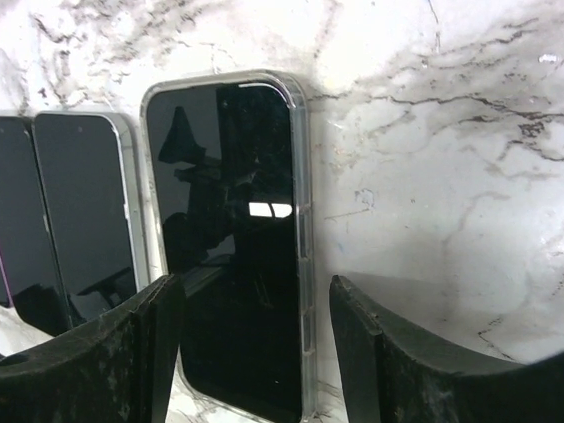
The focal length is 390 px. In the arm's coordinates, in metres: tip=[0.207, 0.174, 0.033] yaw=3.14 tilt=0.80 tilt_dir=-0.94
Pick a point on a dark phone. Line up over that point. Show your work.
Dark phone: pixel (1, 139)
Where the gripper would land: (265, 280)
Gap right in the image ≈ -0.182 m
Gap up in the image ≈ 0.058 m
Image right, in the arm's axes = (cos(yaw), sin(yaw)) = (cos(3.14), sin(3.14)) = (-1.000, 0.002)
Image up, in the arm's axes = (-sin(yaw), cos(yaw)) = (-0.002, -1.000)
Move = gap right × image right + gap up × image up = -0.182 × (-1.000, 0.002) + 0.058 × (-0.002, -1.000) = (0.182, -0.058) m
Goal = tip + move = (0.207, 0.174) + (0.182, -0.058) = (0.389, 0.116) m
Distance to move = √(0.182² + (-0.058)²) = 0.191 m
Lined up to begin with (within 0.02 m)? 0.191 ≥ 0.02, so no
